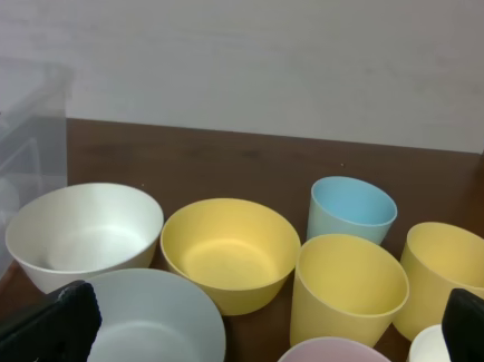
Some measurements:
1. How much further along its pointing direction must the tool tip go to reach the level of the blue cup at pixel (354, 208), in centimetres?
About 24.0 centimetres.
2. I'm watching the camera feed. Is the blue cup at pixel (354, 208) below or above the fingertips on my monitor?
Above.
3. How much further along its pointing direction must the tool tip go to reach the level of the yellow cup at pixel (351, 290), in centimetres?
About 15.2 centimetres.
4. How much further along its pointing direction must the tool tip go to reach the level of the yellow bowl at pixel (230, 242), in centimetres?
About 23.7 centimetres.
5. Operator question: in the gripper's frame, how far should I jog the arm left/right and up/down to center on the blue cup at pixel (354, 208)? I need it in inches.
Right by 3.3 inches; down by 3.9 inches.
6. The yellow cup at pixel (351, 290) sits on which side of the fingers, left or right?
Right.
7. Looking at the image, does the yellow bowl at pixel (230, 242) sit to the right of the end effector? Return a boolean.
False
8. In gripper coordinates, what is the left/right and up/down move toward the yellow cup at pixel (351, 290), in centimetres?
Right by 6.7 centimetres; down by 12.3 centimetres.
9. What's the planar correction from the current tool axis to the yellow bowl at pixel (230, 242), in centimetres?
Left by 3.7 centimetres; down by 13.5 centimetres.
